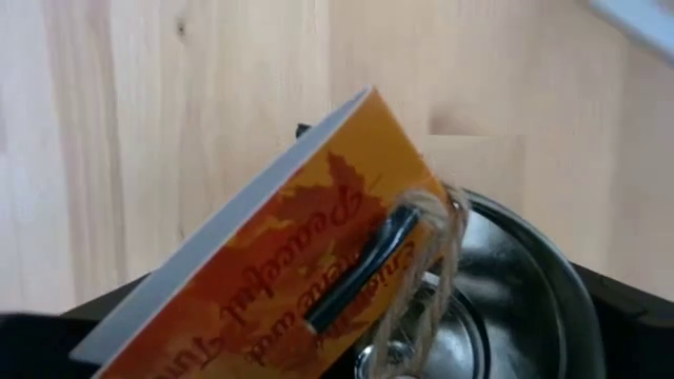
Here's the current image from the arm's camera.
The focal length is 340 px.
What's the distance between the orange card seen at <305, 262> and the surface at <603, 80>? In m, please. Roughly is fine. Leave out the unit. 0.18
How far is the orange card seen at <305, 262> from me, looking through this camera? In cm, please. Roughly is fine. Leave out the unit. 6
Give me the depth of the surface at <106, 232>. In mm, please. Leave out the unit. 154
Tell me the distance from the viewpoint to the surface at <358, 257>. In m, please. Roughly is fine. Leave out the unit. 0.06
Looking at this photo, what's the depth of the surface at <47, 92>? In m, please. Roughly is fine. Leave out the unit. 0.15
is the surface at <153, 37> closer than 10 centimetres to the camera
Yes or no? no
